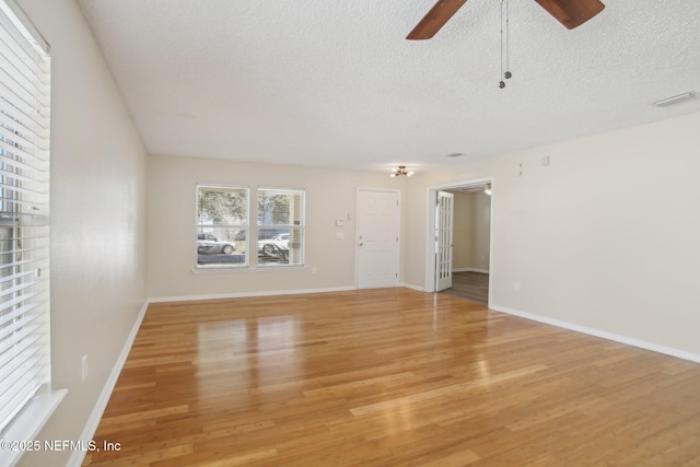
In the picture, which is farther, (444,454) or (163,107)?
(163,107)

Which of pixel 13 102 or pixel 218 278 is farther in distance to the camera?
pixel 218 278

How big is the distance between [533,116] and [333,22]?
2.53m

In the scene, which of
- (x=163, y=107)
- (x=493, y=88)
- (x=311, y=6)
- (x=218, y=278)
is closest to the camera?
(x=311, y=6)

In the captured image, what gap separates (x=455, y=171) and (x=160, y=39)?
5.07m

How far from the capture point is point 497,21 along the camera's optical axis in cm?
200

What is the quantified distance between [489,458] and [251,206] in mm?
5271

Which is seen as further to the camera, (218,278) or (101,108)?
(218,278)

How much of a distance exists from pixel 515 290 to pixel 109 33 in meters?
5.38

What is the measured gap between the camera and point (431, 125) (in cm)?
395

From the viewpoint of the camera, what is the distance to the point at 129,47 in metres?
2.33

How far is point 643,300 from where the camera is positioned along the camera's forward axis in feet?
12.3

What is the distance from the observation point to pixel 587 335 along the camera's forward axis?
418cm

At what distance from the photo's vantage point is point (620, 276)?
3939mm

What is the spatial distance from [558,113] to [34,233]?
4.11 m

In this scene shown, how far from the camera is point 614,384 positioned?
2.84m

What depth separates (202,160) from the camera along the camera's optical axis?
5922mm

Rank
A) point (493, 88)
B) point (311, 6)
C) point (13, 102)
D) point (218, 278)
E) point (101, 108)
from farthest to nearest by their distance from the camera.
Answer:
point (218, 278) > point (493, 88) > point (101, 108) > point (311, 6) > point (13, 102)

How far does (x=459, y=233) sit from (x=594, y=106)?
6.91 m

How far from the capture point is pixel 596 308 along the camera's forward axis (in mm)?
4176

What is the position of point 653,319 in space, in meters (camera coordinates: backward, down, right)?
(-3.68, 0.91, 3.21)

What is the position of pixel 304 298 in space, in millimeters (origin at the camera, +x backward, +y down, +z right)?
(-6156, 1140, -802)

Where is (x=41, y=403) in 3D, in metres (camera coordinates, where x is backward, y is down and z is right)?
(-1.38, 0.67, -1.22)
